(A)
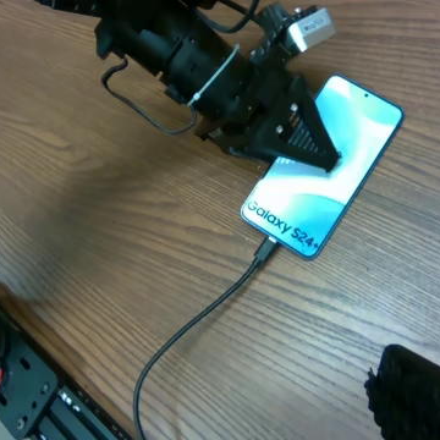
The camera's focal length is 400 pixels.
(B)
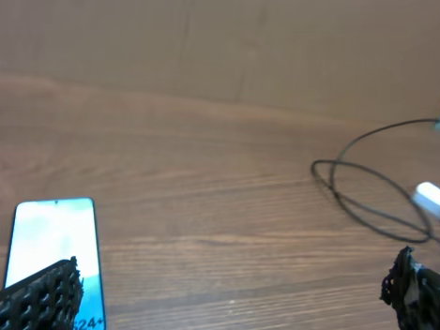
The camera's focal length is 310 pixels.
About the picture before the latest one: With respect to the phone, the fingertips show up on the left side of the frame.
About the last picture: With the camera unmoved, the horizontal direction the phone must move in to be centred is right.
